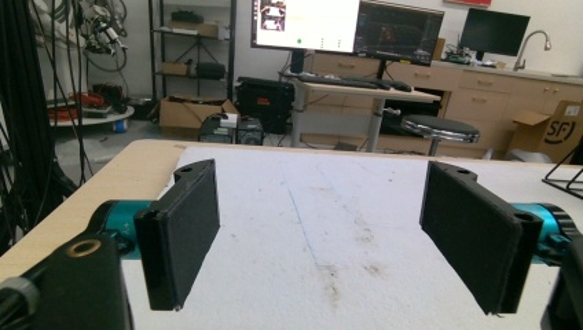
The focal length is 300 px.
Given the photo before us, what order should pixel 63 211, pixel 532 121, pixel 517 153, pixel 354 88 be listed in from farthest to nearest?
pixel 532 121 > pixel 517 153 > pixel 354 88 > pixel 63 211

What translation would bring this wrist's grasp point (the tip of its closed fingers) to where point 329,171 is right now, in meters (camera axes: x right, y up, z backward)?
(0.041, -0.002, -0.290)

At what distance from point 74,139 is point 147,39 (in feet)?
4.03

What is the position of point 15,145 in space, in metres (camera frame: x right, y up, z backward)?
(-0.863, 0.061, -0.926)

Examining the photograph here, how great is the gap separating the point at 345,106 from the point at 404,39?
625 mm

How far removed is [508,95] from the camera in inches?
107.80

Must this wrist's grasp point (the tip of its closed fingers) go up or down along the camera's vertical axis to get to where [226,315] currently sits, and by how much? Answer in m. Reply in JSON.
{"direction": "down", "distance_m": 0.081}

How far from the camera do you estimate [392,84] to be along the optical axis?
1.82 m

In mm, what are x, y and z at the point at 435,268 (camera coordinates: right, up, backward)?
(113, -82, -234)

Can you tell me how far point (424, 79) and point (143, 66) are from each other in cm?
263.6

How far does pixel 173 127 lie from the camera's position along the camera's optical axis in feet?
8.00

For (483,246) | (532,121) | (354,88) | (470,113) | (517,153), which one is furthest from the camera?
(470,113)

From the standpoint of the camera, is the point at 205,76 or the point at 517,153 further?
the point at 205,76

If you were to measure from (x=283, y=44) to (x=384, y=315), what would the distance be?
1.67m

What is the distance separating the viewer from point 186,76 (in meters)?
2.82

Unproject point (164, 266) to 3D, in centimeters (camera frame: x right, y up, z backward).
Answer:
(-2.9, -2.3, -6.9)

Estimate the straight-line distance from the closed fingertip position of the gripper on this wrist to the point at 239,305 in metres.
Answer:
0.11

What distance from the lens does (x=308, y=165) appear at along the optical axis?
41.3cm

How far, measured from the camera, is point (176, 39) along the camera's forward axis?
2961mm

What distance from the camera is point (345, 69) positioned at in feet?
8.44

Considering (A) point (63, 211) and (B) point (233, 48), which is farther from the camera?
(B) point (233, 48)

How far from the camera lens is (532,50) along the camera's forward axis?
2.99 m

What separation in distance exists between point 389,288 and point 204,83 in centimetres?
308.7

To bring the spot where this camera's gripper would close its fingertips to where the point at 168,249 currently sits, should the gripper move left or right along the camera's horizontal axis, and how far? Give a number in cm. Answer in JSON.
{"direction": "left", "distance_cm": 3.8}

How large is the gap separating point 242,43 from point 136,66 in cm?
106.2

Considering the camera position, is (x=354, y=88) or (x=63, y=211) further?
(x=354, y=88)

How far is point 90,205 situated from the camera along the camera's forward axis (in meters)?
0.29
